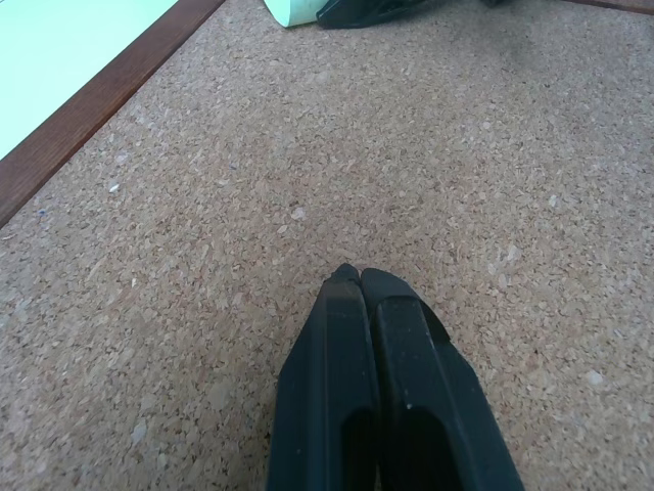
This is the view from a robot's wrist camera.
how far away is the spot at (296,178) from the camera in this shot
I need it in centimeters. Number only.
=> 12.4
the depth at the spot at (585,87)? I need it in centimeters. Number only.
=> 15.0
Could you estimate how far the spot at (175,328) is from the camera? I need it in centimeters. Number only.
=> 9.9
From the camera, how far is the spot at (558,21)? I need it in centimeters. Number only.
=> 17.3
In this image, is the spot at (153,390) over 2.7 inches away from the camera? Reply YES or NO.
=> YES
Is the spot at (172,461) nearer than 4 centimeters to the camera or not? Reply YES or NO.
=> NO
